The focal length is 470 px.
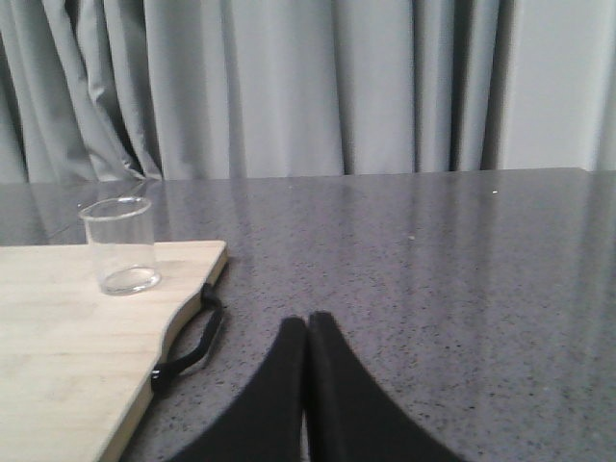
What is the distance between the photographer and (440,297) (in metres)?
0.35

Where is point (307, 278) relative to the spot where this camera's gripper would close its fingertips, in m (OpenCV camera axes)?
(-0.004, 0.017, 0.279)

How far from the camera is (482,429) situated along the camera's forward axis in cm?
23.1

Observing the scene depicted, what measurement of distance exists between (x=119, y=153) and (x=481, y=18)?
1.876 feet

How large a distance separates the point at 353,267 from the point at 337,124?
36.7 cm

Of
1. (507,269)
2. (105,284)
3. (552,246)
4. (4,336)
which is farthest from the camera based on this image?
(552,246)

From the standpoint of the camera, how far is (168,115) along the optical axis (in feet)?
2.38

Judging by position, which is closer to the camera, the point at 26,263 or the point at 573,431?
the point at 573,431

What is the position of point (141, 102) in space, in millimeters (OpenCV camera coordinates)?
(-260, -181, 726)

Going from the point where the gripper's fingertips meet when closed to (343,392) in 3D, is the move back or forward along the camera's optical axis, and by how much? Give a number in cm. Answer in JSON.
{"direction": "back", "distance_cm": 3.7}

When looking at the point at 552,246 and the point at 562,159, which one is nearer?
the point at 552,246

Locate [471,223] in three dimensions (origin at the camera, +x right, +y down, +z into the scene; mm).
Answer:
(170, 3, 502)

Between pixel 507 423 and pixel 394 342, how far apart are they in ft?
0.28

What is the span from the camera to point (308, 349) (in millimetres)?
96

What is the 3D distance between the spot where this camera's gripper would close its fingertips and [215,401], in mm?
164

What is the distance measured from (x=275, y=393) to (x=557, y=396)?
0.23 metres

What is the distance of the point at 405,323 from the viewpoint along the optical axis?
322mm

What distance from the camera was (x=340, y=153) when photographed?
2.426 ft

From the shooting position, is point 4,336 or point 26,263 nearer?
point 4,336

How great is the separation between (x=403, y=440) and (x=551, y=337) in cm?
27.5

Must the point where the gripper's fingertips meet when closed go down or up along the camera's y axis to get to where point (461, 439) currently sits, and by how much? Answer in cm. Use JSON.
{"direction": "down", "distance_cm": 7.2}

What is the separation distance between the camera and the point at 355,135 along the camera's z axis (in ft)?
2.41

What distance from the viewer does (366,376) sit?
85mm

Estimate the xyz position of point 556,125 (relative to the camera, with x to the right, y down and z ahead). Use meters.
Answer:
(0.355, -0.138, 0.689)

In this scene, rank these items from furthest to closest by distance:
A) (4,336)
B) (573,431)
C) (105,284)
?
(105,284) > (4,336) > (573,431)

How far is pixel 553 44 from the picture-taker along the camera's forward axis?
0.65 metres

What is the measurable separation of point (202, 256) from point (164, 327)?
0.372 ft
